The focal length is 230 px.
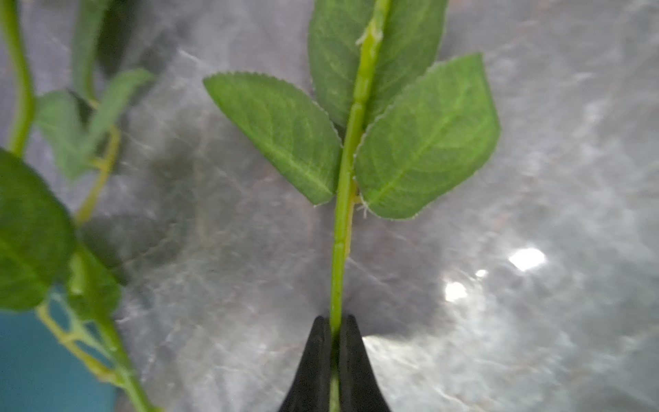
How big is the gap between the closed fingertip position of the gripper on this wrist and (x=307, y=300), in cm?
1.6

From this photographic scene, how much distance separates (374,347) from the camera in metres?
0.10

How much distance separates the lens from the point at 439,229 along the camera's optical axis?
82 mm

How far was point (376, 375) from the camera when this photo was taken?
0.323 ft

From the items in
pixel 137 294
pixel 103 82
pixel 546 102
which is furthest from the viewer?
pixel 137 294

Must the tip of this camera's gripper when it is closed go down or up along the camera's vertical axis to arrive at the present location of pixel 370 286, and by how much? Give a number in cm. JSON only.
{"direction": "up", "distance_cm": 1.9}

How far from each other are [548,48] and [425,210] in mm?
55

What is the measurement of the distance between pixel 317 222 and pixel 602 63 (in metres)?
0.10

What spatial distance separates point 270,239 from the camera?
0.313 feet

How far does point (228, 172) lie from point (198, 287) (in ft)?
0.18

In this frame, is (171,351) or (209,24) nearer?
(209,24)

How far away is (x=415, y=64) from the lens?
6.9cm

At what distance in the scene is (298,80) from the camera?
0.265 feet

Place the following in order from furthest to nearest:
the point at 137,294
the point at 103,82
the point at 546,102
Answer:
the point at 137,294 → the point at 103,82 → the point at 546,102

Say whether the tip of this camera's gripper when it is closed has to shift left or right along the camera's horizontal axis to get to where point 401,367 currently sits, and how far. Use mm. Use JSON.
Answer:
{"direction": "right", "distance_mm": 29}

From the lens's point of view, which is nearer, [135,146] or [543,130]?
[543,130]

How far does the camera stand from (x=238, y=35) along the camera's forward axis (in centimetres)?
8.2

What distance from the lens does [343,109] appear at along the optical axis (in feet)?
0.24

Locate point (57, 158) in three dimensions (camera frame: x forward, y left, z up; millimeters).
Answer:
(98, 116, 17)

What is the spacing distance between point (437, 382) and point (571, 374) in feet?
0.15

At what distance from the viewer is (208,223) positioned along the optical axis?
9.9cm

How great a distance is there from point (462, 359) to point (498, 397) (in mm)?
20

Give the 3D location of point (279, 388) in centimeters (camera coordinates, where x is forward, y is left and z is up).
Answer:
(11.0, 2.4, -8.3)

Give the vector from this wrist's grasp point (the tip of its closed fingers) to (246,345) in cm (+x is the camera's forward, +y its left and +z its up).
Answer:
(1.4, 4.0, -1.3)

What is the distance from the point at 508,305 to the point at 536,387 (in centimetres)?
3.4

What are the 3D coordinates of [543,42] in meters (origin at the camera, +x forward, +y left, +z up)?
(0.066, -0.061, 0.042)

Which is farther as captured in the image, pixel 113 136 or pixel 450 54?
pixel 113 136
